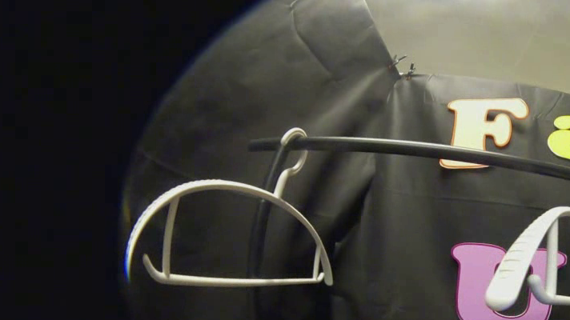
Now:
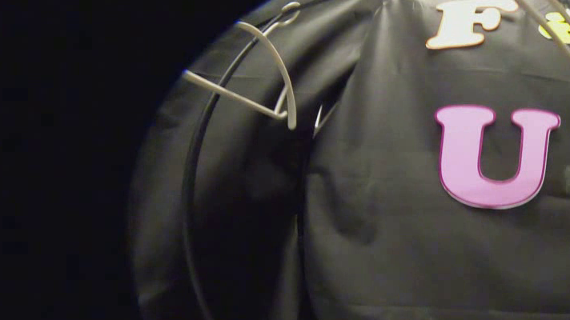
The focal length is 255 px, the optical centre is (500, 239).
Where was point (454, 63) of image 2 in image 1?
[467, 189]
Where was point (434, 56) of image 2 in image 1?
[447, 177]
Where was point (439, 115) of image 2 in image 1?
[455, 252]
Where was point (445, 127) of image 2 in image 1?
[461, 264]
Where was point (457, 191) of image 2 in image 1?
out of view
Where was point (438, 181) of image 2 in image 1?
[455, 313]
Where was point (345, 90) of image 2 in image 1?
[363, 212]
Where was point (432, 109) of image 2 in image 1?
[448, 244]
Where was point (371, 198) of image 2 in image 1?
out of view
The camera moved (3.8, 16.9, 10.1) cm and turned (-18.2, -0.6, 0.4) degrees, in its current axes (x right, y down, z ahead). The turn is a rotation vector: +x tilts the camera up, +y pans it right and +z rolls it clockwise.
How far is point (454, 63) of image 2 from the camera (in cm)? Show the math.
Match in image 1: (467, 189)
Lens distortion: too large to triangulate
Estimated depth: about 50.6 cm
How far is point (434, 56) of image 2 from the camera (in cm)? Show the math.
Match in image 1: (447, 177)
Lens distortion: too large to triangulate
Estimated depth: about 49.2 cm
